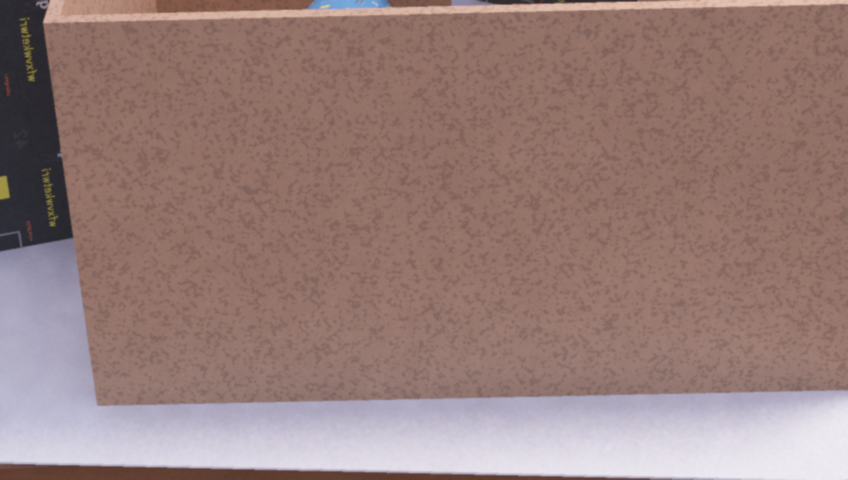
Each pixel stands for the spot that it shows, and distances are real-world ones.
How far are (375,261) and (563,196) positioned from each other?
9.8 cm

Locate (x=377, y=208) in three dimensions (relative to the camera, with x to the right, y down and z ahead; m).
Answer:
(-0.022, -0.015, 1.040)

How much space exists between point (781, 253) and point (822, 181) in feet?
0.14

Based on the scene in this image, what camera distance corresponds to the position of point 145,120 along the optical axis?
1.01 meters

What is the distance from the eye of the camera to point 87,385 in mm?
1121

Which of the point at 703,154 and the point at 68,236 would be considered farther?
the point at 68,236

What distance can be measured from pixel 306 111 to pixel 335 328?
125mm

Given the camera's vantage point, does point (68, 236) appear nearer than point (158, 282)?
No

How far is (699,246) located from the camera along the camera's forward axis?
105.2 centimetres

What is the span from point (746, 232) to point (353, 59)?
210mm

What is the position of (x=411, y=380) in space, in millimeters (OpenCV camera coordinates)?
(-6, 71, 1097)

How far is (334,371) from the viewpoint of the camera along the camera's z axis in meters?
1.09

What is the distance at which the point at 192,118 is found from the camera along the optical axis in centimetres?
101.2

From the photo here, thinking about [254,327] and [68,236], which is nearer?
[254,327]

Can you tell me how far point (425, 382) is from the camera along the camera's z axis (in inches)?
43.22

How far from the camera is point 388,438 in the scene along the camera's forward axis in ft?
3.54

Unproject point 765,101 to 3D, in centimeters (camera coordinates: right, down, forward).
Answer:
(15.8, -6.4, 100.6)

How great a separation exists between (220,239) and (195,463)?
11.2 centimetres

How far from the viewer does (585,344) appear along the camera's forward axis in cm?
108.4

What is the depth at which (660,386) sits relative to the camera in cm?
109.9

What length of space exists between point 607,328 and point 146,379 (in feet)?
0.77
